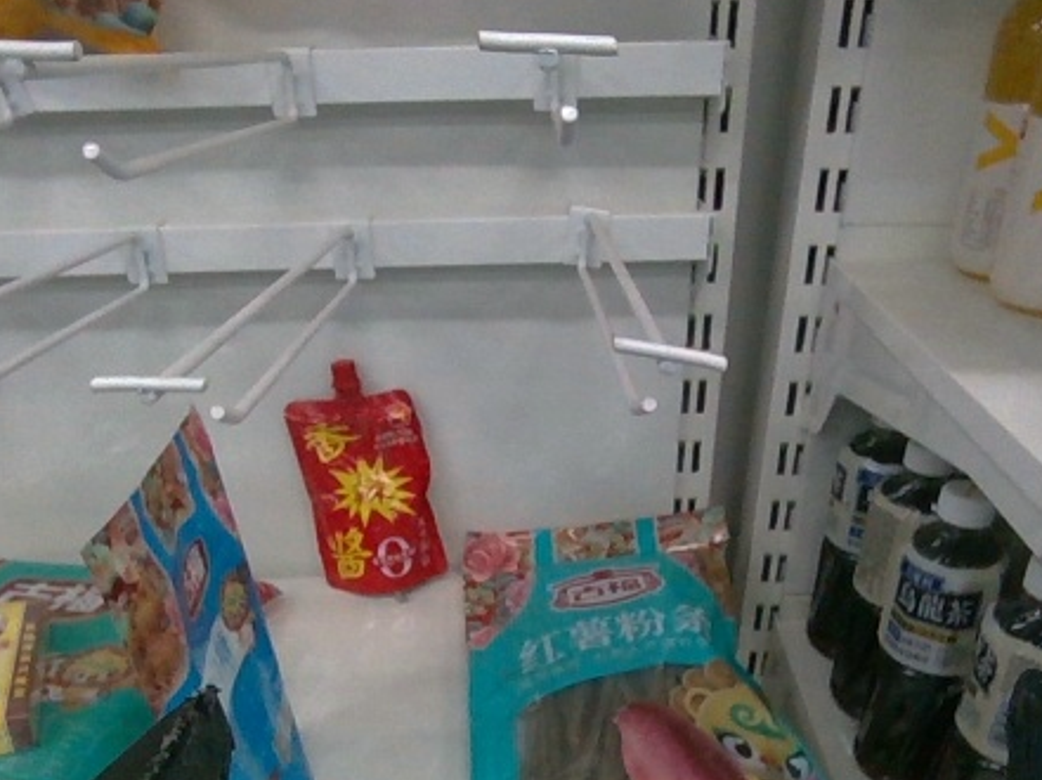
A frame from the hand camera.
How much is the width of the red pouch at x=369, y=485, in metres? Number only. 0.092
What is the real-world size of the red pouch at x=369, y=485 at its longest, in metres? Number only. 0.177
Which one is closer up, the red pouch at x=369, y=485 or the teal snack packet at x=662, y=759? teal snack packet
